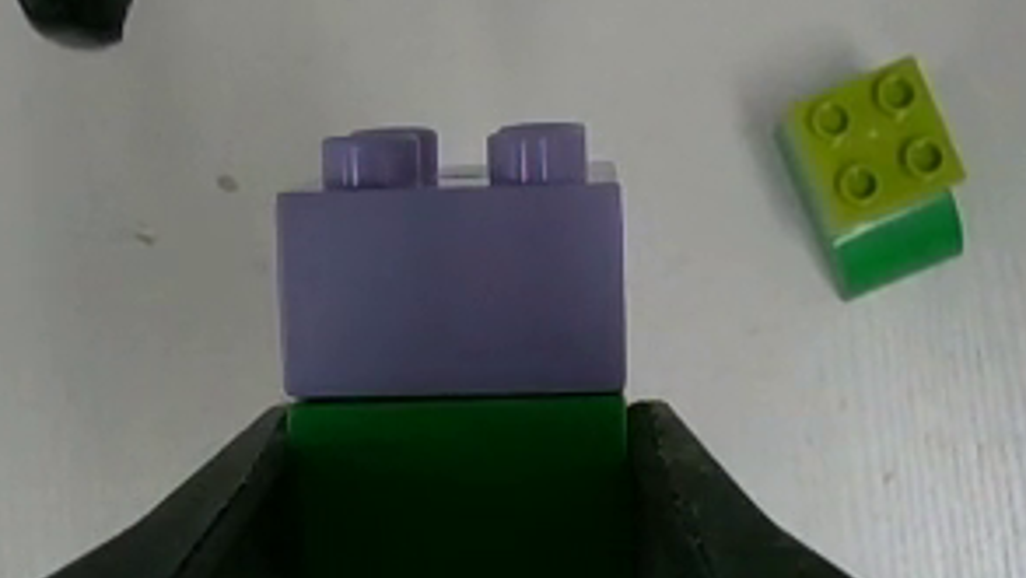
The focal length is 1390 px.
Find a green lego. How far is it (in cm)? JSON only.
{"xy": [870, 145], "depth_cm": 32.0}
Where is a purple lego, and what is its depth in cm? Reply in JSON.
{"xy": [432, 281], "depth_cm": 12.6}
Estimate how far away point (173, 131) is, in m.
0.376
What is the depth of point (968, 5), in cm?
35.8
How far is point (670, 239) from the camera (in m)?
0.361
